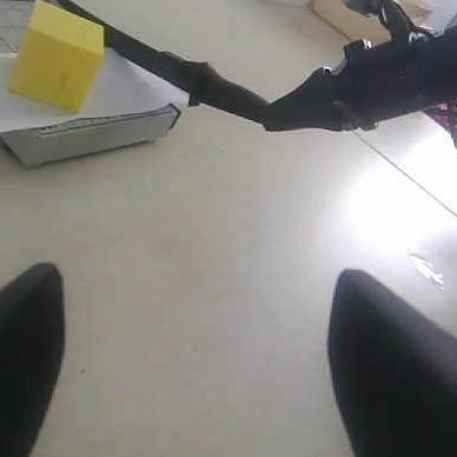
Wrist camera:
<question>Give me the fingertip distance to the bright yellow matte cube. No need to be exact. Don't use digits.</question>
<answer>thirty-seven centimetres</answer>
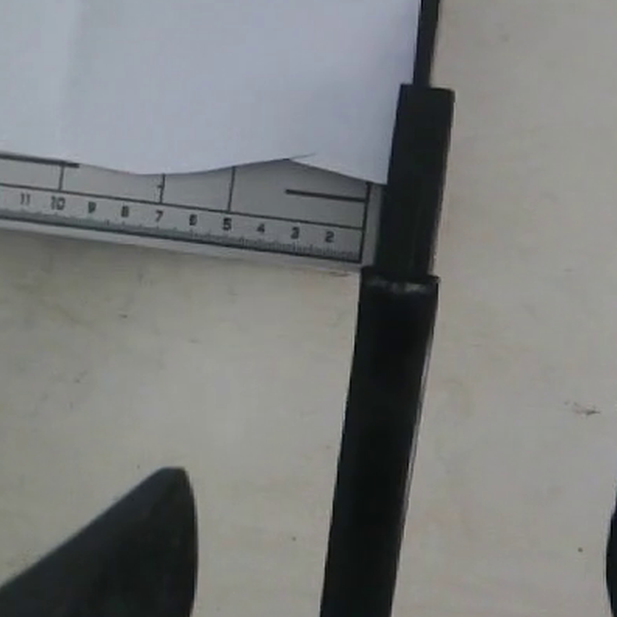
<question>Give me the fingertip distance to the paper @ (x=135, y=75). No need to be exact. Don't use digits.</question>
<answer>seventeen centimetres</answer>
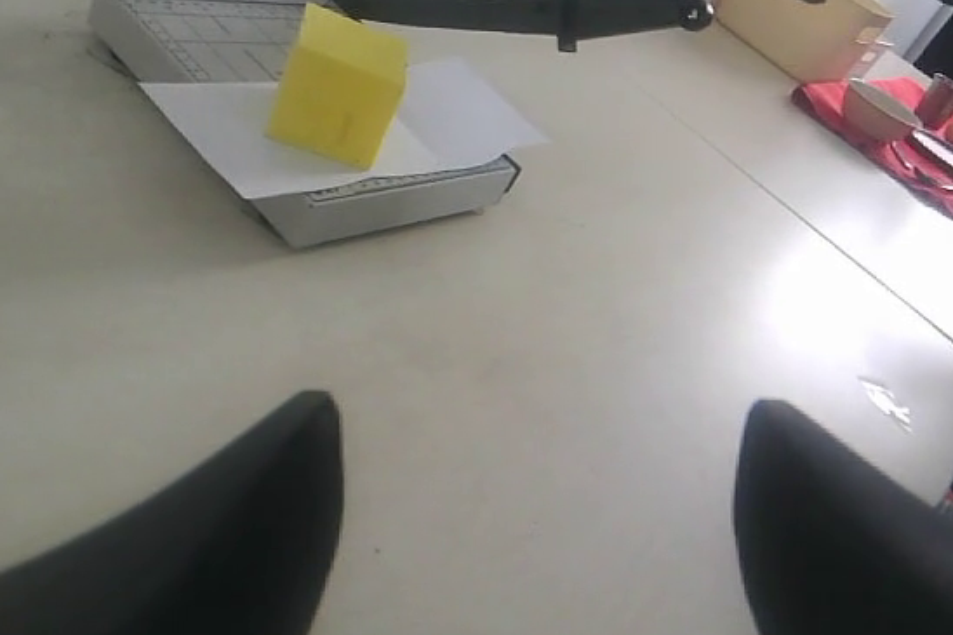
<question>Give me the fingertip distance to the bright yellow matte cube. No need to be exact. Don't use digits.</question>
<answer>thirty-seven centimetres</answer>
